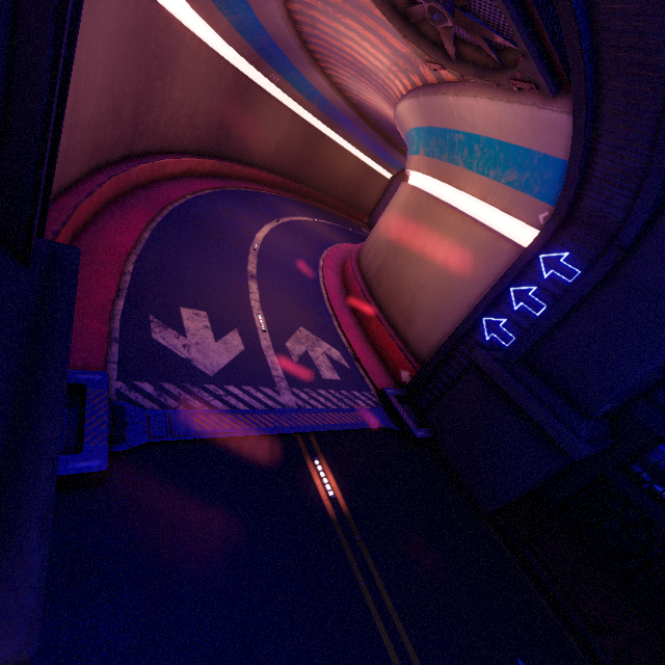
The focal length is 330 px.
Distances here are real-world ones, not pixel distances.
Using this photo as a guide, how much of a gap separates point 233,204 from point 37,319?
2408 cm

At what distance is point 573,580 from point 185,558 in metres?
12.4

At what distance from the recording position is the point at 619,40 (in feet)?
21.9

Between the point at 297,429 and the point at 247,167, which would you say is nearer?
the point at 297,429

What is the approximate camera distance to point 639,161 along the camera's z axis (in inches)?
330

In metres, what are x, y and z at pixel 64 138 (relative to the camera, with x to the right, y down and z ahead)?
(-7.60, -5.50, 9.45)

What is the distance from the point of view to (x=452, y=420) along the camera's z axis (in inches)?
504

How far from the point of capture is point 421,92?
16.2 meters

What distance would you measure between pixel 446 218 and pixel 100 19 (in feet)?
46.9

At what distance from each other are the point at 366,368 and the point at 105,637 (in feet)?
38.7

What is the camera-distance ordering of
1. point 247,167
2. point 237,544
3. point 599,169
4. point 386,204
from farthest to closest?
point 386,204 > point 247,167 > point 599,169 > point 237,544

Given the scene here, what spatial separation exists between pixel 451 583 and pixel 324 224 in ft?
113

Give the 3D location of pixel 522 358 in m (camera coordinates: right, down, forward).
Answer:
(6.65, 0.93, 11.66)

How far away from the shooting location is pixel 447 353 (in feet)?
44.7

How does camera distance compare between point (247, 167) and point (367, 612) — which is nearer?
point (367, 612)

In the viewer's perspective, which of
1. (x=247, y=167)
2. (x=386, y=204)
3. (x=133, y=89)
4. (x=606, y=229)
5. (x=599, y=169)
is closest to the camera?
(x=599, y=169)

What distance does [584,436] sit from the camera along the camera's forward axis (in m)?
9.78

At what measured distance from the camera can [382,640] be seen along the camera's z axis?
667cm

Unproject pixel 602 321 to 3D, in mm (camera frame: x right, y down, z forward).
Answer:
(8223, -333, 10141)

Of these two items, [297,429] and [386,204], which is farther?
[386,204]

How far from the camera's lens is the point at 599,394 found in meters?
9.95

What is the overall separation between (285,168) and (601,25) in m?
36.2

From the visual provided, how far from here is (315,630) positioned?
6195mm
